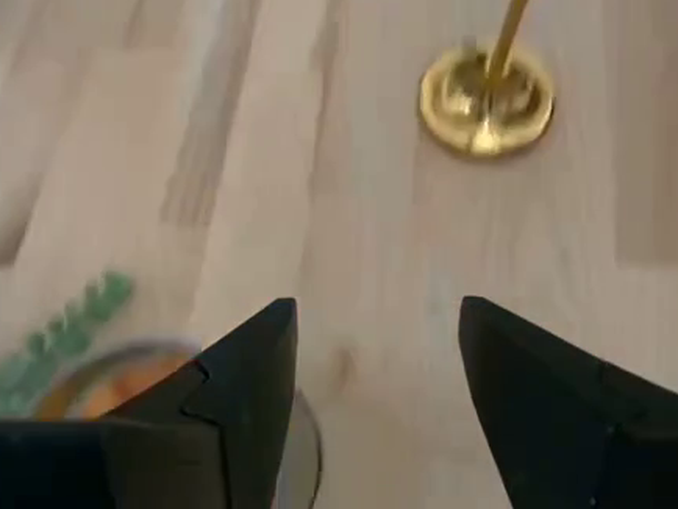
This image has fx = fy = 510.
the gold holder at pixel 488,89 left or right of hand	right
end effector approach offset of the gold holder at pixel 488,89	171 millimetres
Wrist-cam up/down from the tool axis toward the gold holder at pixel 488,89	up
